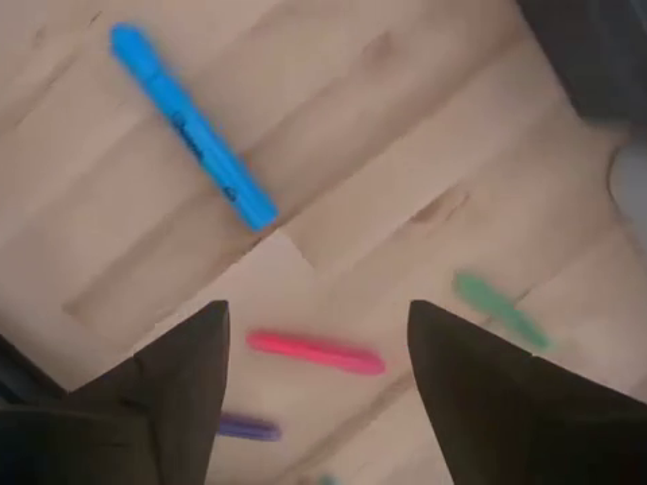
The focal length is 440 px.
The distance from the camera to the spot at pixel <489, 166> is 0.267 m.
The z-distance from the camera to the spot at pixel <74, 247> is 0.229 m.
Of the spot at pixel <183, 344> and the spot at pixel <103, 19>, the one with the larger depth is the spot at pixel <103, 19>.
Along the camera's viewing axis, the spot at pixel <441, 224> is 0.271 m out.
The range from the camera to the spot at pixel <294, 163> is 0.244 m.
The z-distance from the camera to the spot at pixel <233, 30> is 0.221 m.
